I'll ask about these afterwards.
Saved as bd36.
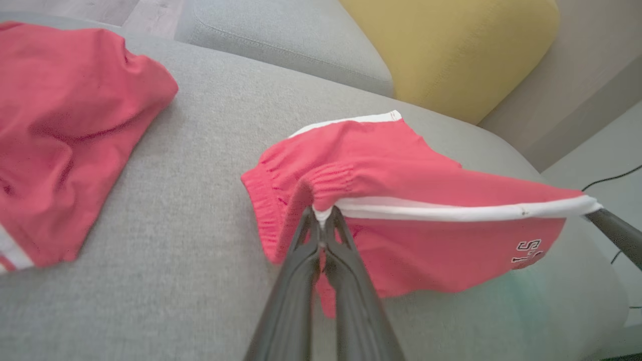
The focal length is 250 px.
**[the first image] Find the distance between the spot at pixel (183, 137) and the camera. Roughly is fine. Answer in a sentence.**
I'd say 222mm.

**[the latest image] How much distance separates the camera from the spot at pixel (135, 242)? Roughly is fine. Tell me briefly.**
About 161mm.

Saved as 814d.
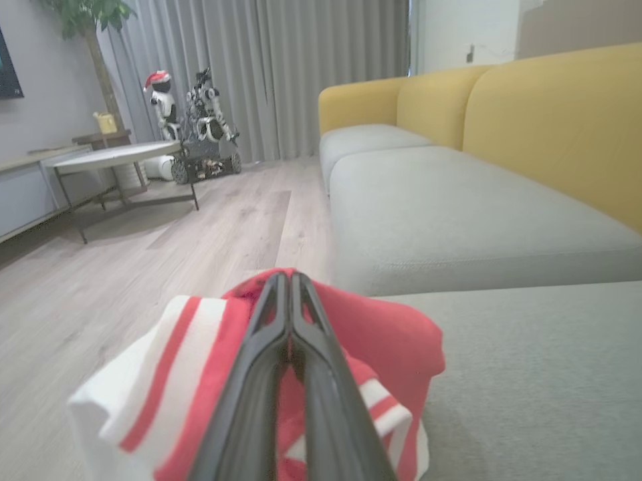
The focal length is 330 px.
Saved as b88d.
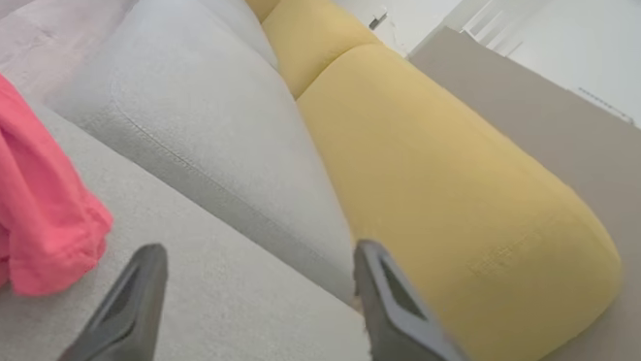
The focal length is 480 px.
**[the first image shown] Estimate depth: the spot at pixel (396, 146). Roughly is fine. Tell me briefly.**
Maybe 331mm.

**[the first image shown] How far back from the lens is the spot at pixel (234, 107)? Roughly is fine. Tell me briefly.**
Roughly 275mm.

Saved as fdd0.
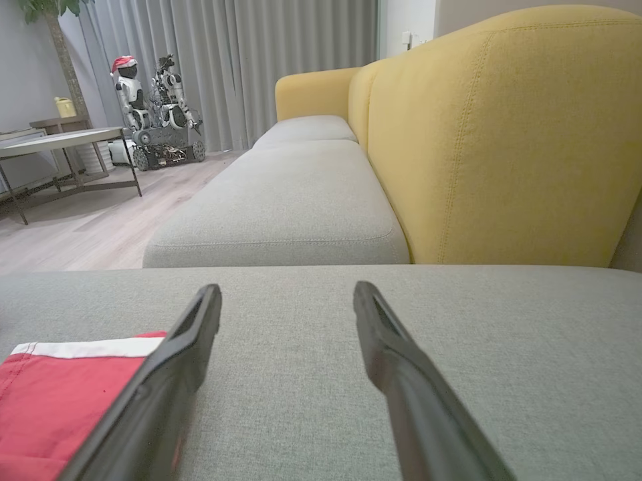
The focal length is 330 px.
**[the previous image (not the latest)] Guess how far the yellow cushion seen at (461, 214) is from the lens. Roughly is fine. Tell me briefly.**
Looks like 856mm.

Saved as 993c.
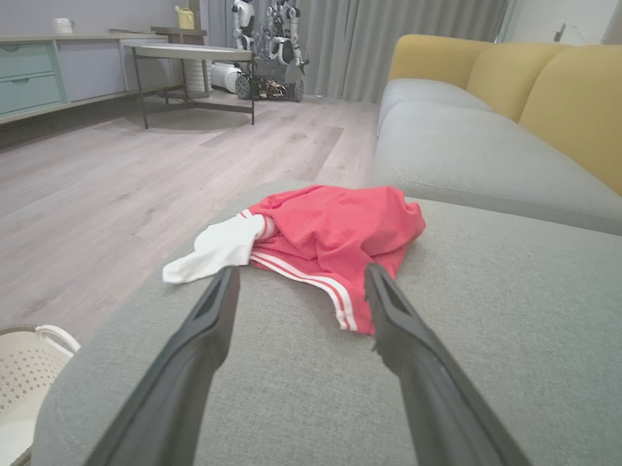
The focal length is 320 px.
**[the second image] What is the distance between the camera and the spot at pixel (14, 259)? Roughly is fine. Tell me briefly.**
Around 1678mm.

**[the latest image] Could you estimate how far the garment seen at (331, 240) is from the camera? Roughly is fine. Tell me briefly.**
301mm.

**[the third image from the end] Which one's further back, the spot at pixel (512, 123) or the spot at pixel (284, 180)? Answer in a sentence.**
That's the spot at pixel (512, 123).

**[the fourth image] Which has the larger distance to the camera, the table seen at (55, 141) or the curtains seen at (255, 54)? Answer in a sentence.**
The more distant is the curtains.

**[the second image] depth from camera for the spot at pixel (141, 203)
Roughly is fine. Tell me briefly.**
Roughly 2171mm.

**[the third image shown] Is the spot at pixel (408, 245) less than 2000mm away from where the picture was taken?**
Yes.

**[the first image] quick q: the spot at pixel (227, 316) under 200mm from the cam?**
Yes.

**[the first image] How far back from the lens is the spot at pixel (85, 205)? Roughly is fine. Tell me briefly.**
About 152mm.

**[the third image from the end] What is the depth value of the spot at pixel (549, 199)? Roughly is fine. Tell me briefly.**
Roughly 807mm.

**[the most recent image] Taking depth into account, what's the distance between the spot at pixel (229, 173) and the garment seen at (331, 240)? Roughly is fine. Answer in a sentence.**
My estimate is 1291mm.

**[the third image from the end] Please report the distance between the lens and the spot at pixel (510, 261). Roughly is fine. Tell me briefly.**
780mm from the camera.

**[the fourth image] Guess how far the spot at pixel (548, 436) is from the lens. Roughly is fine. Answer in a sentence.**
I'd estimate 222mm.

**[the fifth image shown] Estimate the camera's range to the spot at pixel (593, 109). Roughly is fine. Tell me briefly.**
Roughly 974mm from the viewpoint.

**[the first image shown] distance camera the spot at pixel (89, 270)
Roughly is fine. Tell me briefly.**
143mm.

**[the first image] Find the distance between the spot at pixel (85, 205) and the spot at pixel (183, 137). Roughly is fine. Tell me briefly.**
Straight line: 95mm.

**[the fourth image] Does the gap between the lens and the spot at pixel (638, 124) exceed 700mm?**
No.

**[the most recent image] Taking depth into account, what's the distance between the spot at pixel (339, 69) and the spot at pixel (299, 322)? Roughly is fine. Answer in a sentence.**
I'd say 3810mm.

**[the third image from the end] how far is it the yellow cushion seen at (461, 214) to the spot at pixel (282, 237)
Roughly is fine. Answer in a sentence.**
The distance is about 329mm.

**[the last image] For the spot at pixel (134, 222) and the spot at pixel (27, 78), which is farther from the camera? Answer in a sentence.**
I think the spot at pixel (27, 78).

